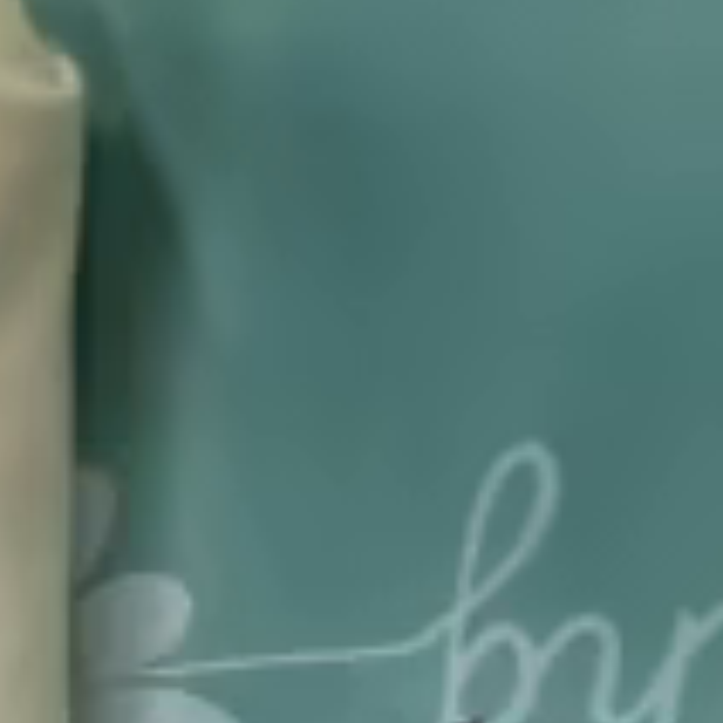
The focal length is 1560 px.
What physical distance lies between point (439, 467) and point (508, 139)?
41 millimetres

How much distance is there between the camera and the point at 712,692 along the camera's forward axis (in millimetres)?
187

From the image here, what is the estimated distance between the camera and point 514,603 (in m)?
0.197

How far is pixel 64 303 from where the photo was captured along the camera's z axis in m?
0.218

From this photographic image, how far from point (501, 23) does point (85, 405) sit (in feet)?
0.284

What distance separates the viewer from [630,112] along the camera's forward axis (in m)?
0.169

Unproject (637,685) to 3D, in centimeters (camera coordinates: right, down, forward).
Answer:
(3.3, 3.9, 19.2)

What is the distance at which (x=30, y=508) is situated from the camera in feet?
0.726

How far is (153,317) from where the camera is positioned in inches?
8.38

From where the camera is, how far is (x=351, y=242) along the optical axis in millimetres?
191

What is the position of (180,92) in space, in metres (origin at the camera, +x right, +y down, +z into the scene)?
(-0.023, -0.034, 0.200)

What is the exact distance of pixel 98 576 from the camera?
23.3 centimetres

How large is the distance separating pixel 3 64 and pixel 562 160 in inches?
3.00

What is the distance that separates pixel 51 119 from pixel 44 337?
0.031 metres

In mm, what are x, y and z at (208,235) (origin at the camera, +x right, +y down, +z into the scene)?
(-20, -16, 203)

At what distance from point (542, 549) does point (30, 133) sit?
0.085m

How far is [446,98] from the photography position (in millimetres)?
180

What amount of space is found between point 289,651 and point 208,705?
21mm
